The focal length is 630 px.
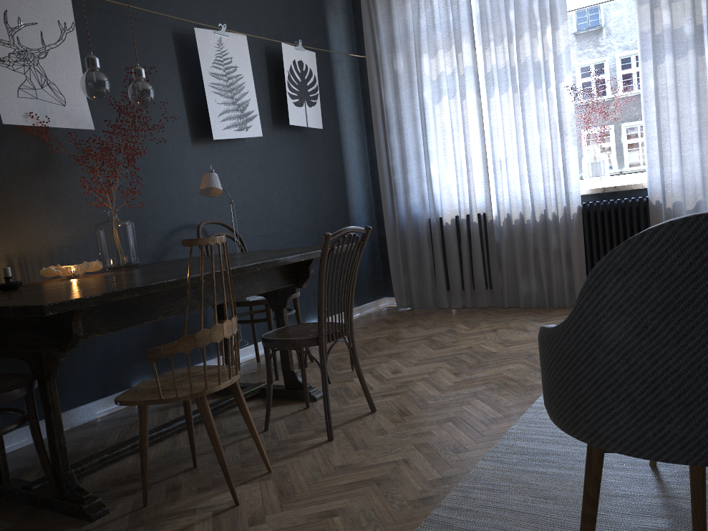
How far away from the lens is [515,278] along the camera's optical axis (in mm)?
4819

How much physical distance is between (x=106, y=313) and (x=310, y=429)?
97 centimetres

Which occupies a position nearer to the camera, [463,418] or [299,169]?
[463,418]

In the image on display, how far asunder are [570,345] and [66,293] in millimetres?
1534

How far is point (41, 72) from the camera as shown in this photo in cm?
295

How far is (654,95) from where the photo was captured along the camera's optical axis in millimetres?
4121

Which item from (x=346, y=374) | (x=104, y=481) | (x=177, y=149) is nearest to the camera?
(x=104, y=481)

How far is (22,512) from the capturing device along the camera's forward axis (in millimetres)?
2132

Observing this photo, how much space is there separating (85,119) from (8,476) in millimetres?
1686

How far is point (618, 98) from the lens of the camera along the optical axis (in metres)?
4.51

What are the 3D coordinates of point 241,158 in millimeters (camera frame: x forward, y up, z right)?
(4197, 705, -741)

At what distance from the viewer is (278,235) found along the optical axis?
4480 millimetres

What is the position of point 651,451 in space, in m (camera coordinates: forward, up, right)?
(1.17, -0.35, 0.55)

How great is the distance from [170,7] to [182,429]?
246 cm

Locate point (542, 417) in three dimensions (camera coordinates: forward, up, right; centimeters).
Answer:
(244, -59, 73)

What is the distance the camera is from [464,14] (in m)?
4.78

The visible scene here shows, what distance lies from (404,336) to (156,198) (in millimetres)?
1813

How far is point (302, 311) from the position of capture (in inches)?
184

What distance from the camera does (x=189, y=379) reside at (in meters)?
1.95

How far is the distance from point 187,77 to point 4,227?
4.86 feet

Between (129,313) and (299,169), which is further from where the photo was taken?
(299,169)

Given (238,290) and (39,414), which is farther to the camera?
(39,414)

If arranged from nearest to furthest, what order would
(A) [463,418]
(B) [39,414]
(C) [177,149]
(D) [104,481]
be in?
(D) [104,481] < (A) [463,418] < (B) [39,414] < (C) [177,149]
